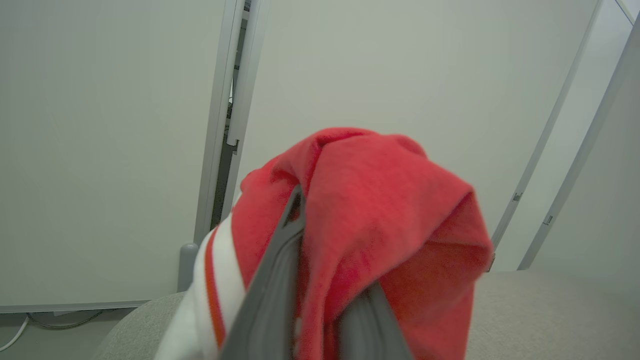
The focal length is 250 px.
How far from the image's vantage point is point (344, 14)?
0.50 meters

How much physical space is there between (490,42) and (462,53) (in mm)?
105

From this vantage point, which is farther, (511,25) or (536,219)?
(536,219)

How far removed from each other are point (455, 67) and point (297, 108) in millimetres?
447

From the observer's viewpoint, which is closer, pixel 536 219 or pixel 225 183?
pixel 225 183

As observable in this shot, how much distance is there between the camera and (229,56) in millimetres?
462

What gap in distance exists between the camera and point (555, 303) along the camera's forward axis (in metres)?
0.43

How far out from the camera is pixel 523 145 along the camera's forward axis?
2.873 feet

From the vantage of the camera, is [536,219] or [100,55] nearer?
[100,55]

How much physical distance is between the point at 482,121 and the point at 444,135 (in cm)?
14.9

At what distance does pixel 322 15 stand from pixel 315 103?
0.17 metres

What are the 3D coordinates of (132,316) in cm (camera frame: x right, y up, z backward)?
(-22.7, -16.9, -29.0)

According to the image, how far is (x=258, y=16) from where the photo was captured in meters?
0.45

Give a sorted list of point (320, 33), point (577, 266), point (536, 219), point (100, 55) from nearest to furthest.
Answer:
point (100, 55)
point (320, 33)
point (577, 266)
point (536, 219)

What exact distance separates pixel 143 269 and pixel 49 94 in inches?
15.38

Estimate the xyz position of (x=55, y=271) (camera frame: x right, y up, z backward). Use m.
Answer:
(-0.545, -0.194, -0.476)

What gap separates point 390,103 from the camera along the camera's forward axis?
2.016ft

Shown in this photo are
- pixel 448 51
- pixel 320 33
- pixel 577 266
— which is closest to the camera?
pixel 320 33

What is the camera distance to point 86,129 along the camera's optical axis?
0.42 metres

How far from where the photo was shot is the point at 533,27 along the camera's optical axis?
68.4 cm

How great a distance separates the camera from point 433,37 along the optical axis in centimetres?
58.7

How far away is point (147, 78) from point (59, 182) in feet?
0.83

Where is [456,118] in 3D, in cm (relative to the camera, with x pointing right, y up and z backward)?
(40.7, 17.5, -71.1)
